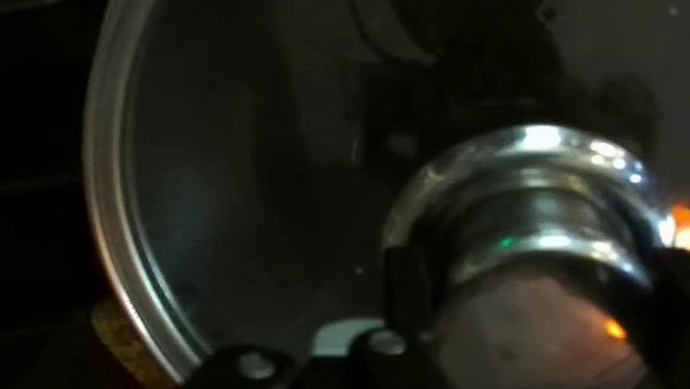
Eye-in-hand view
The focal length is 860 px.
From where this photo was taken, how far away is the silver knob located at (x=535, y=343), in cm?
About 15.9 cm.
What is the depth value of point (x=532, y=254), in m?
Point (x=532, y=254) sits about 0.149 m away.
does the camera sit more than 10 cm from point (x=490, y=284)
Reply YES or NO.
YES
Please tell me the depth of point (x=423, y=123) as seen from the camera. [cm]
Roughly 18.9 cm from the viewpoint.
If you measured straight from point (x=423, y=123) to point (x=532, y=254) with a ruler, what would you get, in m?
0.051 m or so.
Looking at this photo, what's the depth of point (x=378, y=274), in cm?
About 20.9 cm.
